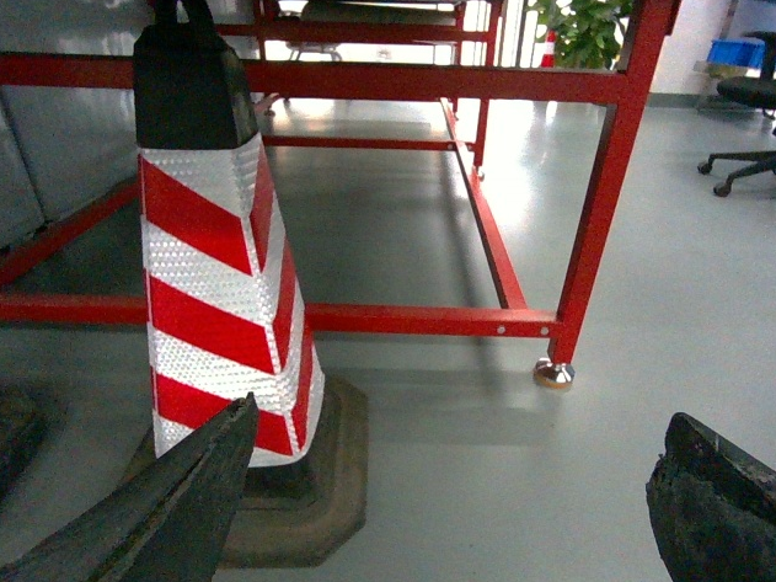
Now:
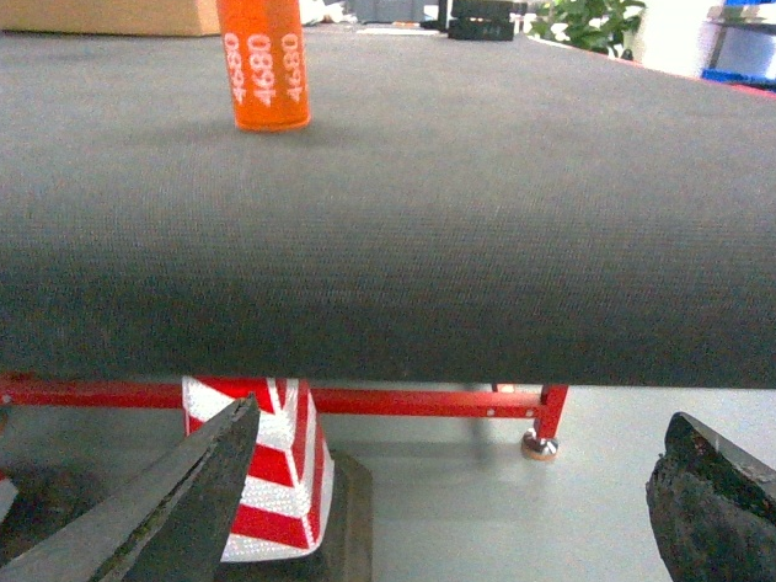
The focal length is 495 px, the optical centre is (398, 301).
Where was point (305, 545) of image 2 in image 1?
[289, 451]
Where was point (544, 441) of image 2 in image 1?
[559, 367]
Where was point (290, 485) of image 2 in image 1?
[271, 371]
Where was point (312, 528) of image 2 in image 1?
[298, 431]
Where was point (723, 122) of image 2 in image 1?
out of view
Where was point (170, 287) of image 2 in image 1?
out of view
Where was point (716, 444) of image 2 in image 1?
on the gripper
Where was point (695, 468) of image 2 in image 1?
on the gripper
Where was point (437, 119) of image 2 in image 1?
out of view
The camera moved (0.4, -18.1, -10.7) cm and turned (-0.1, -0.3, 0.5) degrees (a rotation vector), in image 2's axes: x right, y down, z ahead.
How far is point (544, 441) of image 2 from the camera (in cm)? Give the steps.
Match in image 1: (559, 367)
Lens distortion: small
Without the rotation = (559, 367) rotated by (0.1, 0.3, -0.5) degrees = (562, 365)
Disparity in y = 365 − 441 = -76 px
Pixels from centre = 365 − 301 = 64 px
Depth = (focal length × move down − pixels from centre × move ahead) ÷ disparity = (495 × (-18.1) − 64 × (-10.7)) ÷ (-76) = (-8959.5 − (-684.8)) ÷ (-76) = -8274.7 ÷ (-76) = 108.9 cm
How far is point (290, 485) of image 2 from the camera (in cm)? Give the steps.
Match in image 1: (271, 371)
Lens distortion: small
Without the rotation = (271, 371) rotated by (0.1, 0.3, -0.5) degrees = (274, 371)
Disparity in y = 371 − 485 = -114 px
Pixels from centre = 371 − 301 = 70 px
Depth = (focal length × move down − pixels from centre × move ahead) ÷ disparity = (495 × (-18.1) − 70 × (-10.7)) ÷ (-114) = (-8959.5 − (-749)) ÷ (-114) = -8210.5 ÷ (-114) = 72.0 cm
